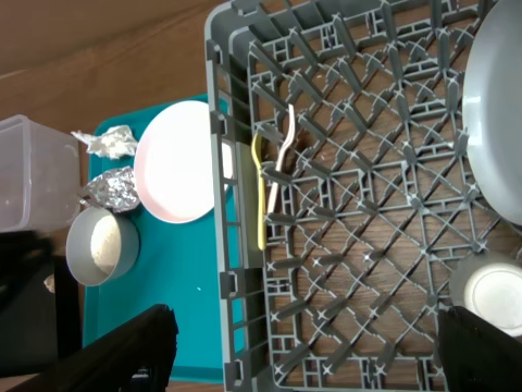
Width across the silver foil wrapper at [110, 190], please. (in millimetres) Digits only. 72
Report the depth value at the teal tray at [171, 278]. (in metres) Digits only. 0.530
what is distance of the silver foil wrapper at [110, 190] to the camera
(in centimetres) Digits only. 55.9
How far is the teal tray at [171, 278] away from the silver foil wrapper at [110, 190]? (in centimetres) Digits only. 17.4
